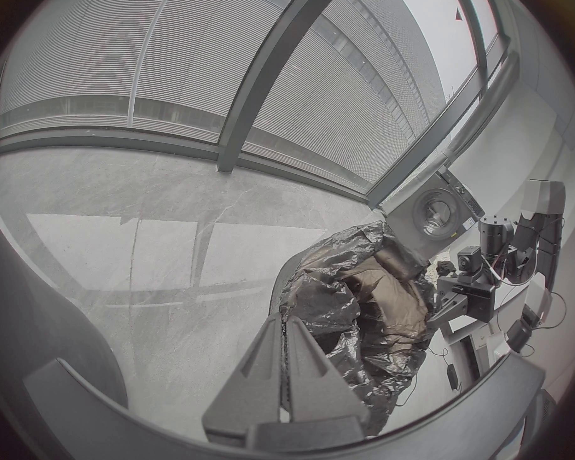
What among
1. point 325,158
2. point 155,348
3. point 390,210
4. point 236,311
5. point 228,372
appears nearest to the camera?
point 155,348

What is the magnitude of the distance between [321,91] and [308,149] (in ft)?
1.12

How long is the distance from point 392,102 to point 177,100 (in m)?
1.20

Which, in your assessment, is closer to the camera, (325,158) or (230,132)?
(230,132)

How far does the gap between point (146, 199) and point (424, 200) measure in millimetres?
1897

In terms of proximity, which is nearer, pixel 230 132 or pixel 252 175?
pixel 230 132

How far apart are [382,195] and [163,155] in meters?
1.74

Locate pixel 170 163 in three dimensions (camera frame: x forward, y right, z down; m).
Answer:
(0.527, -0.464, -0.266)

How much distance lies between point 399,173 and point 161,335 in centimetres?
186.4

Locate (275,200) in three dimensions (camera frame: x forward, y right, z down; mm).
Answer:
(743, -52, -137)

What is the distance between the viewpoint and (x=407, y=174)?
1274mm

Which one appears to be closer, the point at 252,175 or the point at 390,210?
the point at 252,175

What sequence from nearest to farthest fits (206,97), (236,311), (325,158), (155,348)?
1. (155,348)
2. (236,311)
3. (206,97)
4. (325,158)

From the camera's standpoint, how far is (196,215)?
461mm

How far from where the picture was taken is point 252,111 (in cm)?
50.8

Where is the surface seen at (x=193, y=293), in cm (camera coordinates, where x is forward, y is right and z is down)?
(32.7, -21.6, 14.8)

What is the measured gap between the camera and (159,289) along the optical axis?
287 mm

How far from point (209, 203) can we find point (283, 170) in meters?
0.53

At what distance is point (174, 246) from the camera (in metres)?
0.36

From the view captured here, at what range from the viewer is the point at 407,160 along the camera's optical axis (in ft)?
4.10

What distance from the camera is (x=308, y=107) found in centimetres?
69.5

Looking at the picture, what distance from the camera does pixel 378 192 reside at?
58.90 inches

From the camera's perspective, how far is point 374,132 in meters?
0.95
